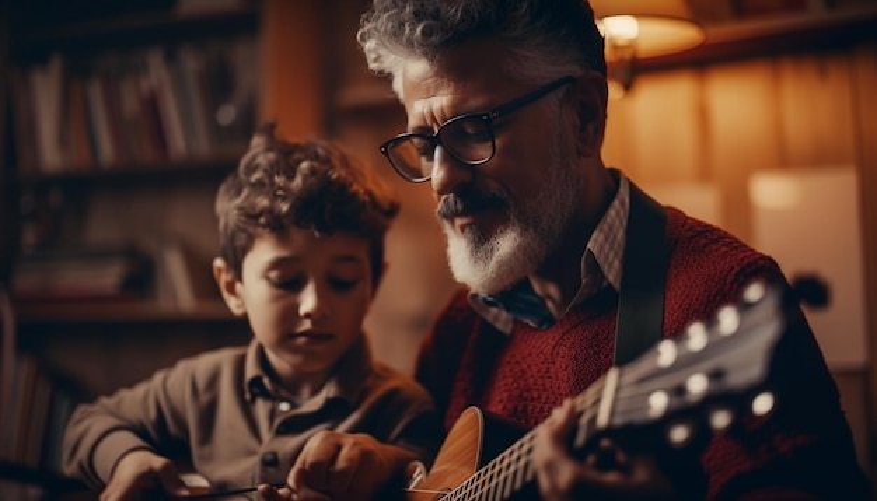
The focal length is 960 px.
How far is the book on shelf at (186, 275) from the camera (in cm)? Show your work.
Opposite edges: (183, 243), (184, 310)
Actual span ≈ 15.7 cm
Span in the image = √((184 − 183)² + (310 − 243)²) = 67 px
Depth = focal length × actual span ÷ span in the image = 960 × 15.7 ÷ 67 = 225.0 cm
